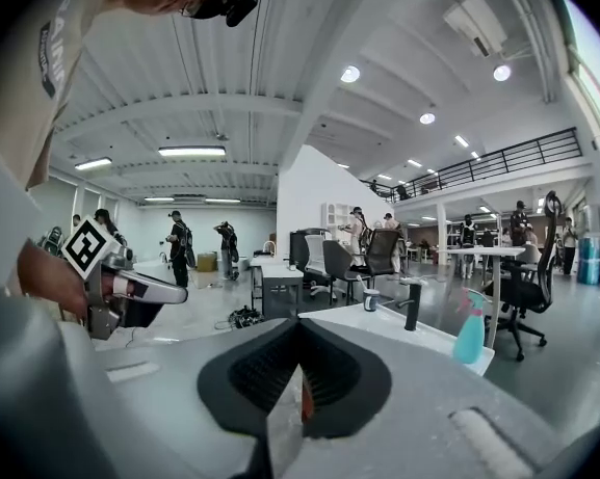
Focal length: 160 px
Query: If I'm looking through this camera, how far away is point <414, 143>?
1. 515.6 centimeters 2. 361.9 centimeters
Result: 1
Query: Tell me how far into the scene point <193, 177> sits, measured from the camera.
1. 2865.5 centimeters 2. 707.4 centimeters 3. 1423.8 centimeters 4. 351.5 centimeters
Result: 4
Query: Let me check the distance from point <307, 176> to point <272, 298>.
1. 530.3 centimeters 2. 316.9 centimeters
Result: 2
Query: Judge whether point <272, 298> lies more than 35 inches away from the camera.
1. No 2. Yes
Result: 2
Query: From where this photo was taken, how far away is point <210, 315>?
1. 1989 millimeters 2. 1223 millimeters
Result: 1
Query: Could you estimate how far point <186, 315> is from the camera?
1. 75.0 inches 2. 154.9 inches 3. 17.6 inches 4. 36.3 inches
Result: 1
